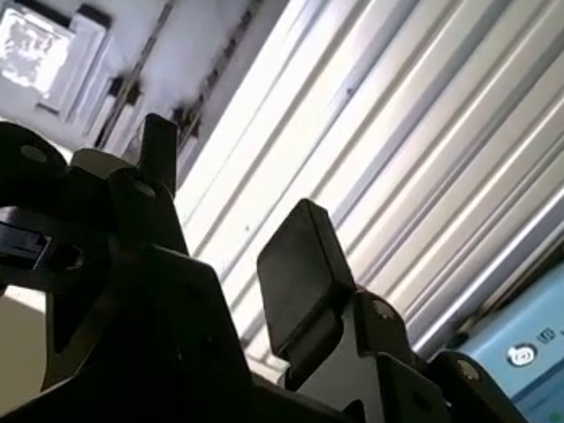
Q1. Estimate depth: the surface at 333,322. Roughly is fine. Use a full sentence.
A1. From where the picture was taken, the surface at 333,322 is about 5in away.

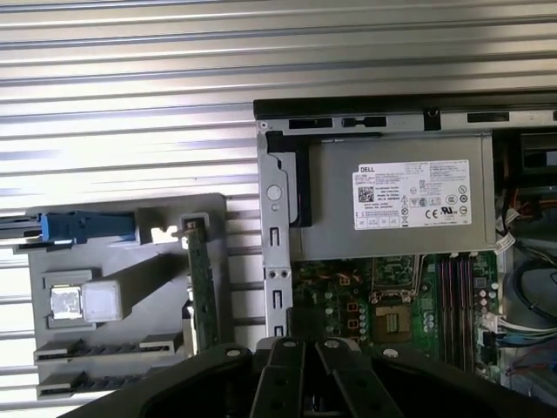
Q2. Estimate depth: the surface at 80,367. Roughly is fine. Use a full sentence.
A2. From where the picture was taken, the surface at 80,367 is about 15in away.

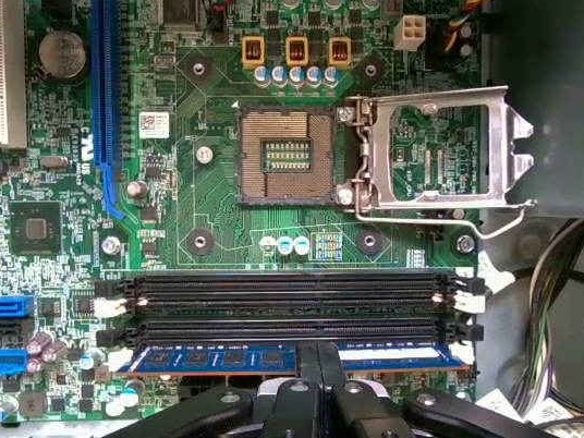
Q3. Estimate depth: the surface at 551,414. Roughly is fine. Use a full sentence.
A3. From where the picture was taken, the surface at 551,414 is about 7in away.

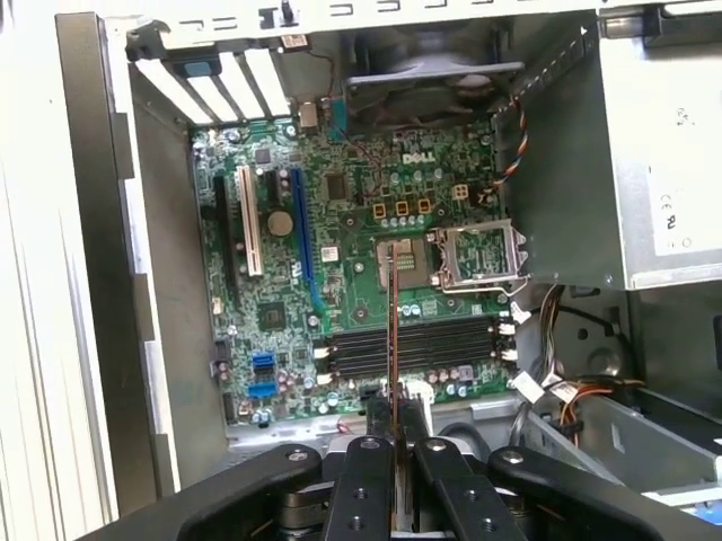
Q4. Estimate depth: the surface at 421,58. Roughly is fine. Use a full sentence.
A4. From where the picture was taken, the surface at 421,58 is about 9in away.

